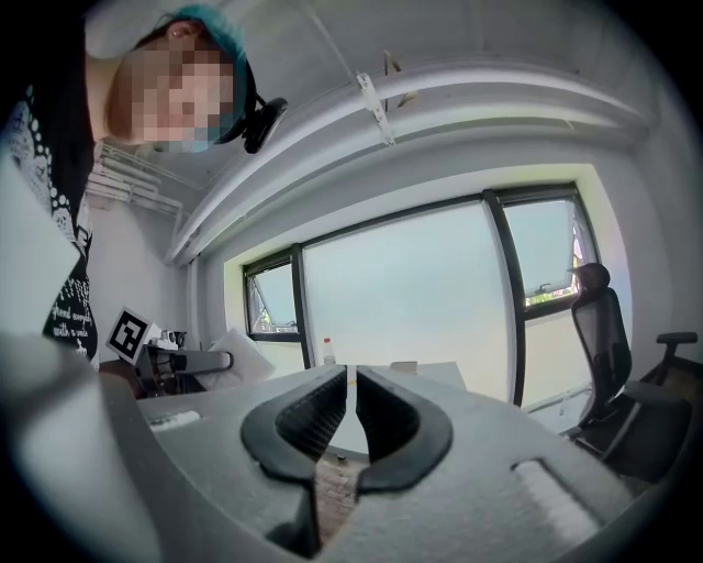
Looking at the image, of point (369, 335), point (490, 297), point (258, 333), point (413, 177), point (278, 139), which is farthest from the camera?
point (258, 333)

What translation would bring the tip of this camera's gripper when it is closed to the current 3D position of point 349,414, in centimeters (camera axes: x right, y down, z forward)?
(-0.5, 39.2, 36.7)

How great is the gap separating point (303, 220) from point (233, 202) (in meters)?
0.59

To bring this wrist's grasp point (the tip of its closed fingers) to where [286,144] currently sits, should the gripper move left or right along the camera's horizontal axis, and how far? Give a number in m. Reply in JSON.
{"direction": "left", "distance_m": 0.338}

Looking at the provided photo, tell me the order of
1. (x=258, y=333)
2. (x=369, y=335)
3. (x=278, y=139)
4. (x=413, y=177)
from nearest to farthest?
1. (x=278, y=139)
2. (x=413, y=177)
3. (x=369, y=335)
4. (x=258, y=333)

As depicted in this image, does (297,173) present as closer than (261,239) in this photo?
Yes

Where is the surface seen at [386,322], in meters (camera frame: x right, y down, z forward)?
(0.251, 0.314, 1.245)

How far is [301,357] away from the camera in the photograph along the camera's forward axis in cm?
149.0

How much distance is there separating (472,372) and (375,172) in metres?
1.55

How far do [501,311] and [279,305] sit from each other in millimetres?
1987

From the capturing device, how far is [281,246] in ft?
5.01

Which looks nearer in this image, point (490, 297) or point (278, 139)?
point (278, 139)

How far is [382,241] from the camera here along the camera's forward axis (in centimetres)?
129.8

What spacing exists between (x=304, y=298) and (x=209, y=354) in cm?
133.2

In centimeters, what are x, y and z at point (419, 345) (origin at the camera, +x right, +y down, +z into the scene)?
(48.3, 47.1, 113.5)

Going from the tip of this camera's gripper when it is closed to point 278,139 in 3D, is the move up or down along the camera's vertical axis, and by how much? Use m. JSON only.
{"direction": "up", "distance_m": 0.775}

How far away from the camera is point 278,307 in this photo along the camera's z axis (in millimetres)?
1706

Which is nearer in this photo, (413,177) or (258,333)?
(413,177)

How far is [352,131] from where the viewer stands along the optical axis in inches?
27.14

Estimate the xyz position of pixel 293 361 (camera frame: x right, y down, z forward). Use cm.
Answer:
(-60.2, 80.1, 153.3)

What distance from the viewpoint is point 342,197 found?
1.05 meters

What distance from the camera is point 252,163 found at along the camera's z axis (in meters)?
0.73

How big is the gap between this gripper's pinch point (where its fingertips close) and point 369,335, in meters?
1.25

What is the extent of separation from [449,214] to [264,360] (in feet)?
4.54

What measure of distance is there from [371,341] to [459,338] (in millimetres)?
660

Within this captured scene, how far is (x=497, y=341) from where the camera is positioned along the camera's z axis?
0.92m

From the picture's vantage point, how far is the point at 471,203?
1018mm
